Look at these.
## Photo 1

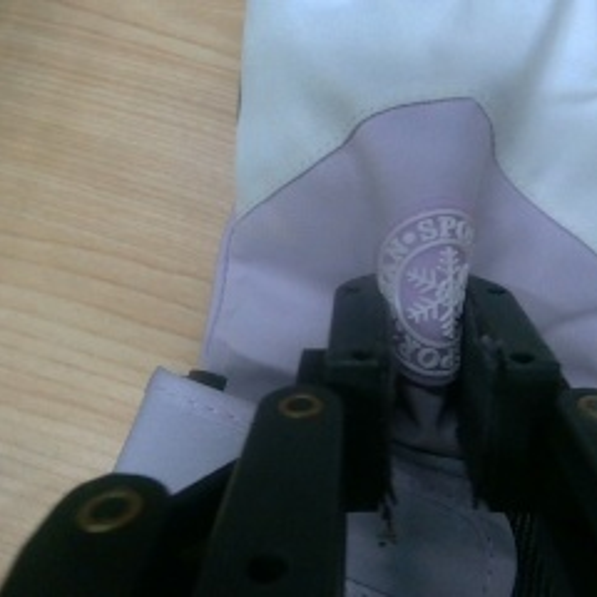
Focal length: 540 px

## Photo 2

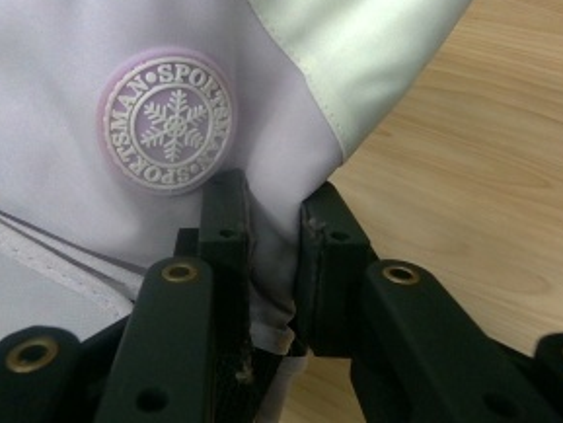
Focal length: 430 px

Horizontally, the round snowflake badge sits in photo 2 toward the left.
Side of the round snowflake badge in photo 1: right.
